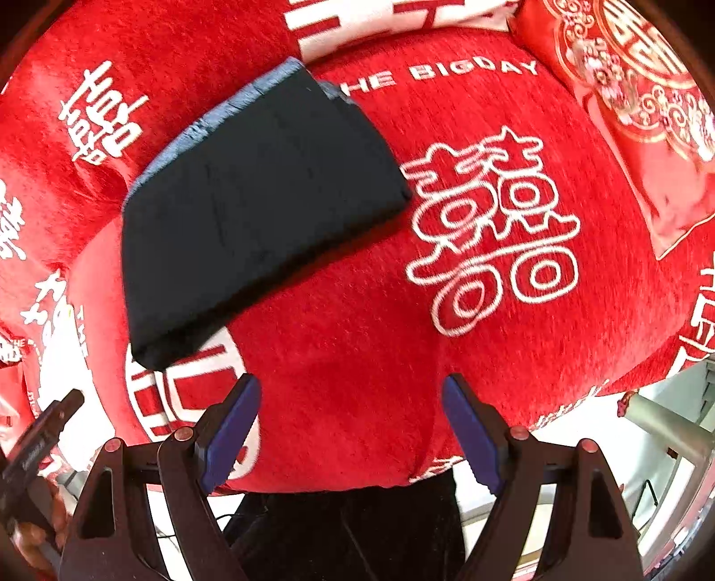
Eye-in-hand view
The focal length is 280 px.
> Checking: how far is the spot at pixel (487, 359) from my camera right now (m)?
approx. 0.206 m
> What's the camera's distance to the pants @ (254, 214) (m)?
approx. 0.176 m
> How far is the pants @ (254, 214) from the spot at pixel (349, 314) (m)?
approx. 0.108 m
